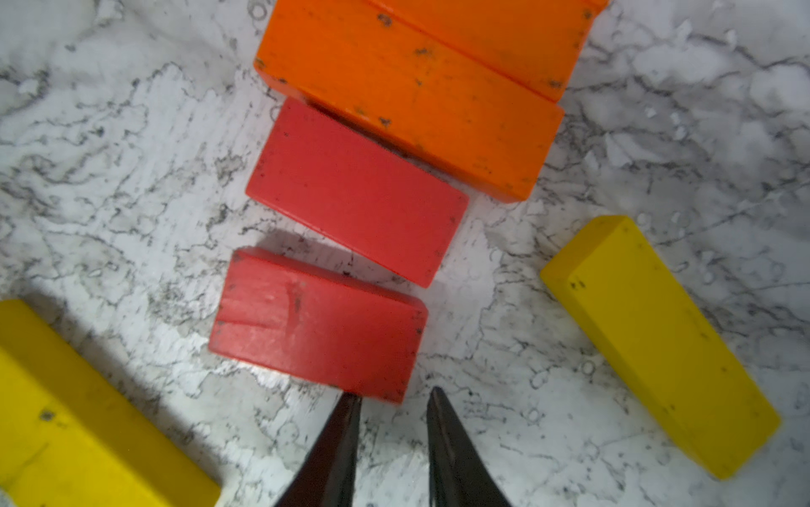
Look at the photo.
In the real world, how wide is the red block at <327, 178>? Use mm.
around 29 millimetres
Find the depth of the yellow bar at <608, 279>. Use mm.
around 90 millimetres
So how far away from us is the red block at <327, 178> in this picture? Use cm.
around 8.2 centimetres
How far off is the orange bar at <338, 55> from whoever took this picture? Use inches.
around 3.2 inches
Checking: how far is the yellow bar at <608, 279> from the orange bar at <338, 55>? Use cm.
around 10.4 centimetres
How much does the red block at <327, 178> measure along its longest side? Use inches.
around 2.3 inches
